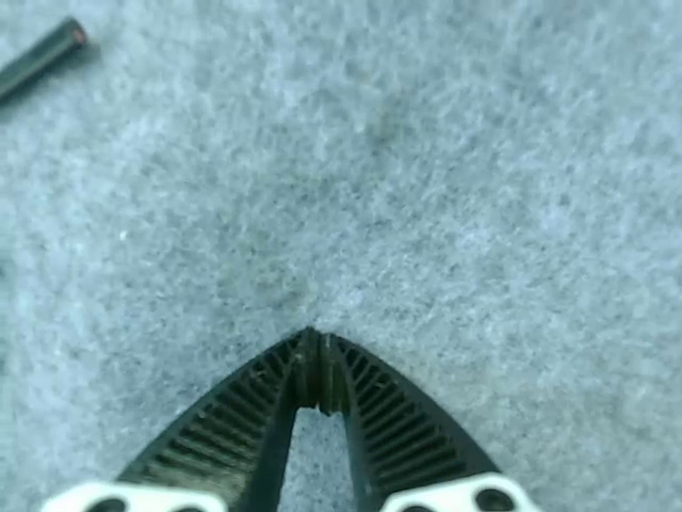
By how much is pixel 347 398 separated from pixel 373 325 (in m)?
0.020

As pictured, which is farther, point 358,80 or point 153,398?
point 153,398

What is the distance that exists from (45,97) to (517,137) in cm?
9.5

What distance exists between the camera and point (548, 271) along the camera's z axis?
0.350 feet

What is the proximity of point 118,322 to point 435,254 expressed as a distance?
0.246ft

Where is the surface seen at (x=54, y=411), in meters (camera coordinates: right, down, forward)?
(-0.077, 0.040, 0.124)

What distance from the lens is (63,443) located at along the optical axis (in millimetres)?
127

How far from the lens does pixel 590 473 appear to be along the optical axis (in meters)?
0.125

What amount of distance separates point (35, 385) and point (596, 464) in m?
0.145

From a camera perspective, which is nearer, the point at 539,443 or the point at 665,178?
the point at 665,178

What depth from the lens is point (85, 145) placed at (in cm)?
10.0

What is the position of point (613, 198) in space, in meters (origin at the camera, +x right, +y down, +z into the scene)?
(0.054, -0.012, 0.101)

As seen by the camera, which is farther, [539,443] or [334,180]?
[539,443]

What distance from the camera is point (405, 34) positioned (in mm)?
90

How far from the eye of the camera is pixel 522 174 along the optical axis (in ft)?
0.325

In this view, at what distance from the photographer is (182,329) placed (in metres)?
0.113

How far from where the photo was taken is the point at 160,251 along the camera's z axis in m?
0.106

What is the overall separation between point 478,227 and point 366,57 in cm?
4.2

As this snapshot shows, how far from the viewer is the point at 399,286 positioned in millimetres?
109

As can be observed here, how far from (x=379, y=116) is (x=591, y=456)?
0.329 feet

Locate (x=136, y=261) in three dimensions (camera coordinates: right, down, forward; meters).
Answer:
(-0.048, 0.001, 0.107)
